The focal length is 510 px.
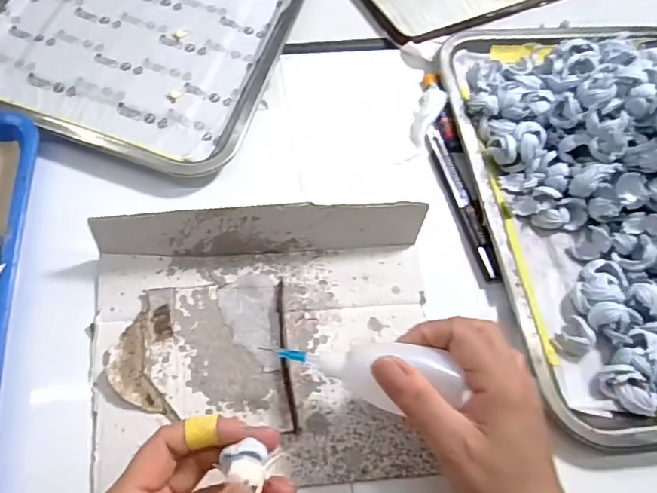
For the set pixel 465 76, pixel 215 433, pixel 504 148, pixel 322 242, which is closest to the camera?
pixel 215 433

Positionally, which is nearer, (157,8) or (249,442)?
(249,442)

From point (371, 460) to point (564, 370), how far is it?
0.152 metres

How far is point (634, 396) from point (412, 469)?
0.507 feet

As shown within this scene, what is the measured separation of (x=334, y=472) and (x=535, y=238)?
0.232 metres

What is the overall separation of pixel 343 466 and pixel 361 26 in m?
0.372

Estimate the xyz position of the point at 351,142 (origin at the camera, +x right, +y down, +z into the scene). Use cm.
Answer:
(1.7, -8.6, 42.5)

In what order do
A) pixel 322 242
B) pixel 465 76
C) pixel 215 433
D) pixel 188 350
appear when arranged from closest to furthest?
pixel 215 433 < pixel 188 350 < pixel 322 242 < pixel 465 76

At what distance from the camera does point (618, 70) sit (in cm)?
42.3

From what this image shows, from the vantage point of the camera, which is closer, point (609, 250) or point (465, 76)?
point (609, 250)

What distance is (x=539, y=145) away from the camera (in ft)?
1.383

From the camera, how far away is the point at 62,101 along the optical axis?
1.249 feet

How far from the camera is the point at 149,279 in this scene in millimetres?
343

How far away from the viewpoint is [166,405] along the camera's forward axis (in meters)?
0.316

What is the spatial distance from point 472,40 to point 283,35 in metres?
0.167

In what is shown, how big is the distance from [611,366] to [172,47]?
41.4 cm

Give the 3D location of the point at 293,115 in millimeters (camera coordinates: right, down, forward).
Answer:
(-31, -111, 425)

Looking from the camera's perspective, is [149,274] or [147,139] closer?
[149,274]

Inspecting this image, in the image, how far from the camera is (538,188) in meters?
0.419

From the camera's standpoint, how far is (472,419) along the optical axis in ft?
0.954

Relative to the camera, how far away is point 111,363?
1.036 ft

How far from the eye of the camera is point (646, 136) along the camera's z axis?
413 millimetres

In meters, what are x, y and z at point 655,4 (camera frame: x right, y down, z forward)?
(0.322, -0.244, 0.549)
